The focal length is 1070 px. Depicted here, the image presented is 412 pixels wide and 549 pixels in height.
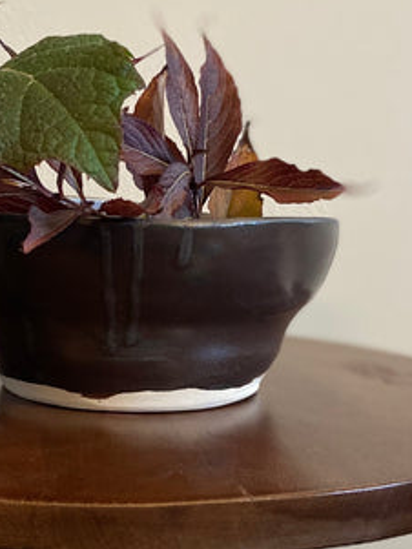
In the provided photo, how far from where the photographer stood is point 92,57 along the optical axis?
18.5 inches

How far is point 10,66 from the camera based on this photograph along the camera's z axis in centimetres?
49

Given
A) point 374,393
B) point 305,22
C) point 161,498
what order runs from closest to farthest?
point 161,498, point 374,393, point 305,22

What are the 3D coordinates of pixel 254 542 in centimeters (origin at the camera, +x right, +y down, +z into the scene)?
(2, 11, 43)

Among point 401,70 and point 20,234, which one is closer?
point 20,234

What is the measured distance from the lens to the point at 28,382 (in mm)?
588

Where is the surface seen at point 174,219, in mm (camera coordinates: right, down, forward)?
(-16, -27, 531)

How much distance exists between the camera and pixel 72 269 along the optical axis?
534 mm

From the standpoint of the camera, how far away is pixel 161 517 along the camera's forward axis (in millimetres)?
418

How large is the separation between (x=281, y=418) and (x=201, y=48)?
485 mm

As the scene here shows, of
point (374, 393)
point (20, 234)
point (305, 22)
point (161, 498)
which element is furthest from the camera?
point (305, 22)

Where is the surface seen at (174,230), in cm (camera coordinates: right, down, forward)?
(-2, -2, 53)

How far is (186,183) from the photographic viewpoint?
1.86ft

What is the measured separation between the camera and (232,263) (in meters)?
0.55

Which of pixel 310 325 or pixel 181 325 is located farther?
pixel 310 325

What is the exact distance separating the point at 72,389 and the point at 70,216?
0.37ft

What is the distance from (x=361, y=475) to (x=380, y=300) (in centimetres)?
57

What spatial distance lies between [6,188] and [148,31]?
0.47 m

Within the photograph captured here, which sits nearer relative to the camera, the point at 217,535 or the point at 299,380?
the point at 217,535

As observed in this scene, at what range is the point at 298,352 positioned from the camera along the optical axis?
2.62ft

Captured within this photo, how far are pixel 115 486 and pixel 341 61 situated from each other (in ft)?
2.11

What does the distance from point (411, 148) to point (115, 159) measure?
0.61 meters

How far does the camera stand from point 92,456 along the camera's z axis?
0.48 m
